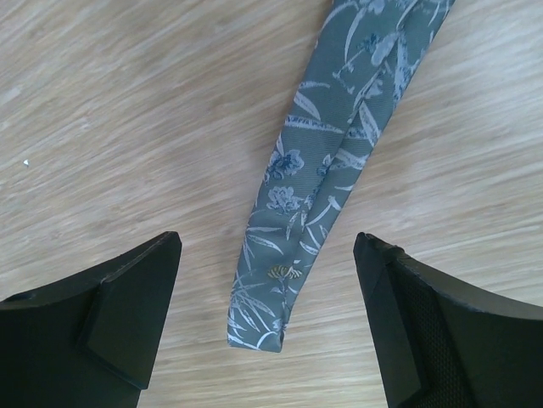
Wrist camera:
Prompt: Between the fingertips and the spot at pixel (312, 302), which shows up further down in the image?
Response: the spot at pixel (312, 302)

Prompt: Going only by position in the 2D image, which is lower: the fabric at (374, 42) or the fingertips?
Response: the fingertips

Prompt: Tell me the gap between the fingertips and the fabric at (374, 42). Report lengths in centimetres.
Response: approx. 10 centimetres

